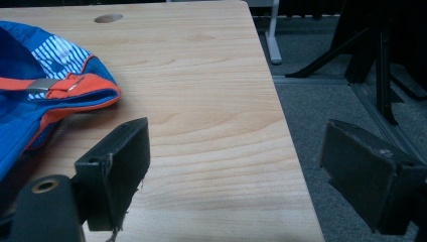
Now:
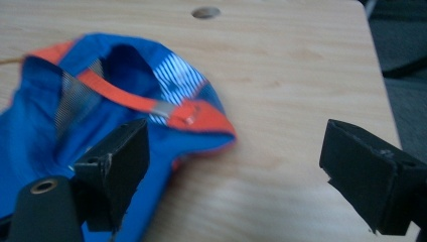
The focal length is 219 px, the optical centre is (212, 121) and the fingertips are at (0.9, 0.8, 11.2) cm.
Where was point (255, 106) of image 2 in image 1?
[151, 79]
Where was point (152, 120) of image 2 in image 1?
[30, 97]
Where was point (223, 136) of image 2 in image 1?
[107, 95]
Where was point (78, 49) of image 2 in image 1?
out of view
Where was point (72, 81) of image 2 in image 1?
out of view
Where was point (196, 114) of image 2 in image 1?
[80, 82]
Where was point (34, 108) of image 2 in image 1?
out of view
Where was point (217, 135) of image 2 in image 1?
[100, 95]
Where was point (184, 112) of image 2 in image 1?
[67, 83]
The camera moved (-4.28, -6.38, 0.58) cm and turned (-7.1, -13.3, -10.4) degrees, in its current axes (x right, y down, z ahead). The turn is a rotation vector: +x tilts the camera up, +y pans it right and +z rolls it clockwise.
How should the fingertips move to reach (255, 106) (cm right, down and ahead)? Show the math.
In image 1: (151, 79)
Lens distortion: small
With the camera's turn undone = (151, 79) rotated by (7.1, 13.3, 10.4) degrees = (213, 46)
Parallax in y = 46 - 106 = -60 px
Pixels from centre = 46 - 121 = -75 px
Depth = (focal length * move down - pixels from centre * move ahead) / parallax = (219 * (-6.38) - (-75) * 0.58) / (-60) = (-1397.22 - (-43.5)) / (-60) = -1353.72 / (-60) = 22.6 cm
Right of the camera = (x - centre x) * depth / focal length = (255 - 212) * 22.6 / 219 = 4.4 cm
Down from the camera = (y - centre y) * depth / focal length = (106 - 121) * 22.6 / 219 = -1.5 cm
Offset = (right, down, depth) - fingertips = (4.4, -1.5, 22.6) - (0.9, 0.8, 11.2) = (3.5, -2.3, 11.4) cm
Is that point where the fingertips would close? no
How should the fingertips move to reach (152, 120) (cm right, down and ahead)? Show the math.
In image 1: (30, 97)
Lens distortion: small
With the camera's turn undone = (30, 97) rotated by (7.1, 13.3, 10.4) degrees = (108, 50)
Parallax in y = 50 - 120 = -70 px
Pixels from centre = 50 - 121 = -71 px
Depth = (focal length * move down - pixels from centre * move ahead) / parallax = (219 * (-6.38) - (-71) * 0.58) / (-70) = (-1397.22 - (-41.18)) / (-70) = -1356.04 / (-70) = 19.4 cm
Right of the camera = (x - centre x) * depth / focal length = (152 - 212) * 19.4 / 219 = -5.3 cm
Down from the camera = (y - centre y) * depth / focal length = (120 - 121) * 19.4 / 219 = -0.1 cm
Offset = (right, down, depth) - fingertips = (-5.3, -0.1, 19.4) - (0.9, 0.8, 11.2) = (-6.2, -0.9, 8.2) cm
Is that point where the fingertips would close? no
